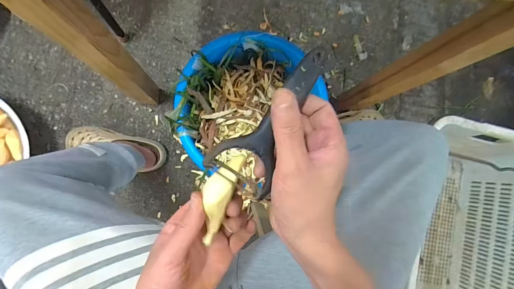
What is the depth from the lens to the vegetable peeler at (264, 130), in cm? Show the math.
Edge pixels: (204, 165), (326, 51)
Real span across the view: about 14.5 cm
Span in the image = sqrt((326 - 204)^2 + (165 - 51)^2) = 167 px
Focal length: about 280 px
Distance = focal length * real span / span in the image = 280 * 14.5 / 167 = 24.3 cm
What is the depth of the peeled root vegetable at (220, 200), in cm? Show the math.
Edge pixels: (239, 154), (204, 244)
Real span across the view: about 8.9 cm
Span in the image = sqrt((239 - 204)^2 + (244 - 154)^2) = 97 px
Distance = focal length * real span / span in the image = 280 * 8.9 / 97 = 25.7 cm
